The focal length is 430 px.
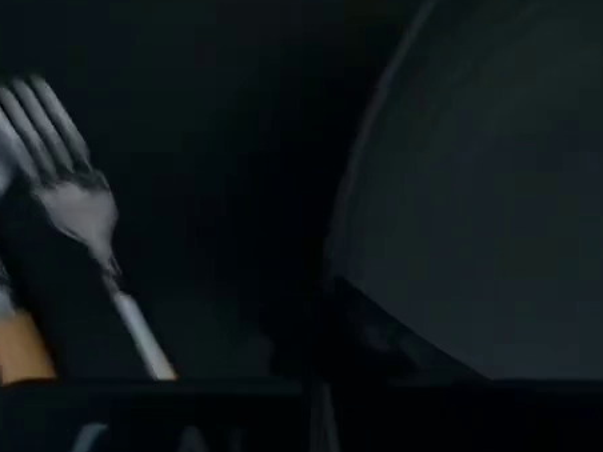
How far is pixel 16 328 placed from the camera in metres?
0.141

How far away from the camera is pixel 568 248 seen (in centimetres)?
15.8

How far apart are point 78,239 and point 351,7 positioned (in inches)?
5.49

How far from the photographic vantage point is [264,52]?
6.55 inches

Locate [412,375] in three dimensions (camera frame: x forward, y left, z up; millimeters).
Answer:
(61, -15, -21)

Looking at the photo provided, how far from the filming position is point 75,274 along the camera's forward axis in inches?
5.95

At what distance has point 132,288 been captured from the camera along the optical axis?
0.521 ft

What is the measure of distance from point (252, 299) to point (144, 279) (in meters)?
0.043

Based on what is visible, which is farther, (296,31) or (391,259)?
(296,31)

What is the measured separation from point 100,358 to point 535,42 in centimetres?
18.5

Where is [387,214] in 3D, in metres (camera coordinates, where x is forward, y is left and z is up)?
(0.133, -0.026, 0.004)

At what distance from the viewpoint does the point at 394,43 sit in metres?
0.182

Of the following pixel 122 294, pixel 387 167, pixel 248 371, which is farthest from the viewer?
pixel 122 294

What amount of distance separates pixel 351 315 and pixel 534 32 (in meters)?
0.116

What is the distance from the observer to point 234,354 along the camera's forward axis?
175 mm

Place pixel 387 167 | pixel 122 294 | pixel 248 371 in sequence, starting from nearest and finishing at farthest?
pixel 248 371, pixel 387 167, pixel 122 294

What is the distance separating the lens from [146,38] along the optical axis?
15.1 cm

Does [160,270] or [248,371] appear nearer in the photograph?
[248,371]

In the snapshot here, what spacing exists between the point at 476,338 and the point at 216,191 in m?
0.107

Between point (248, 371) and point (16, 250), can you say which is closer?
point (248, 371)

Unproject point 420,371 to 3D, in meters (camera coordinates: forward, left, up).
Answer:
(0.062, -0.017, -0.021)

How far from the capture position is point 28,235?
145 millimetres

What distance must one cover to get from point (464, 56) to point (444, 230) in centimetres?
5.4
